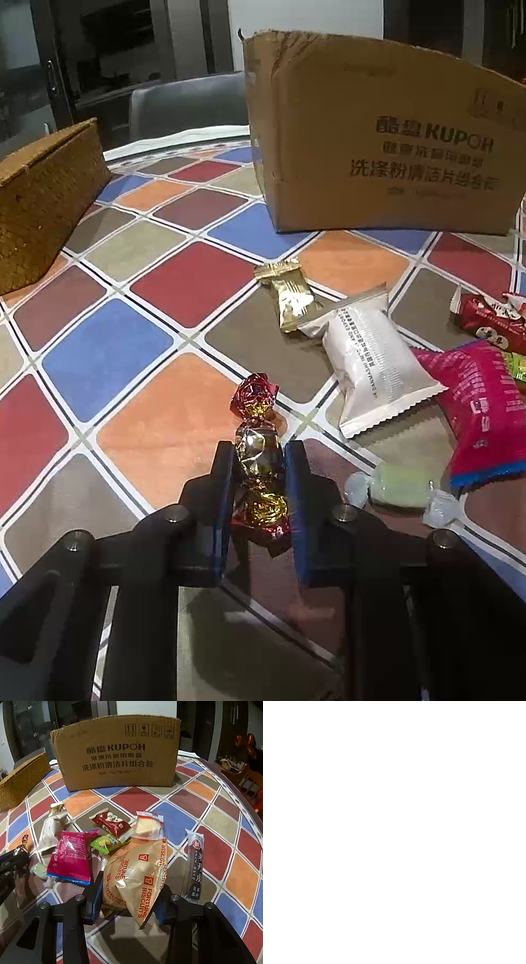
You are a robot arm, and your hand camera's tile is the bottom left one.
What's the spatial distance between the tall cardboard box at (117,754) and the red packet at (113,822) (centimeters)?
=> 13.1 cm.
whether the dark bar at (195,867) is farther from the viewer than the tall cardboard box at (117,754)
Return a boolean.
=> False
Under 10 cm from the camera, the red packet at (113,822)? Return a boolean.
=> False
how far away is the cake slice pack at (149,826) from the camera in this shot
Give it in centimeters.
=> 16.4 cm.
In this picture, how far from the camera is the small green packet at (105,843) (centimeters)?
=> 14.0 cm.
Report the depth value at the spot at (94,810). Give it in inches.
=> 8.0 in.
